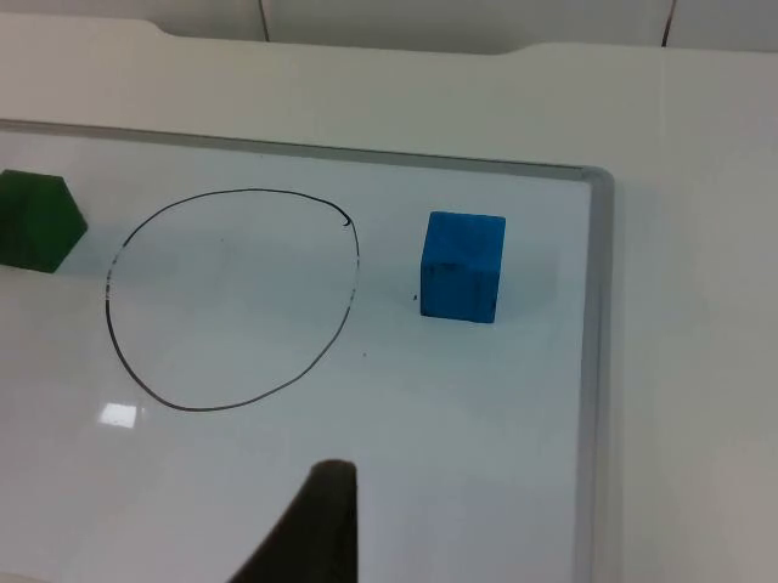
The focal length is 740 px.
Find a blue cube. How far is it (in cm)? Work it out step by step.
Position in the image: (462, 267)
Edge pixels: (455, 320), (466, 214)
Span in the image = √((466 − 455)² + (320 − 214)²) = 107 px
Physical span ≈ 6.8 cm
Depth = focal length × physical span ÷ span in the image = 740 × 6.8 ÷ 107 = 47.0 cm
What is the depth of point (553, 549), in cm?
37.8
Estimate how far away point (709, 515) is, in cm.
38.8
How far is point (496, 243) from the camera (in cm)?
45.0
